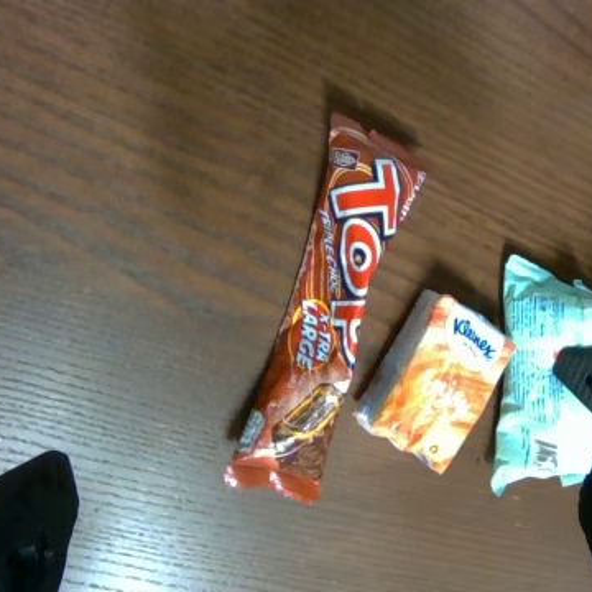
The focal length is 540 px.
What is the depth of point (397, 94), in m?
0.256
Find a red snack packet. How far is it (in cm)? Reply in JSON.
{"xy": [374, 180], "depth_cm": 22.6}
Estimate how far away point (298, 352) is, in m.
0.243
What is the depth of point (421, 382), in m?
0.245
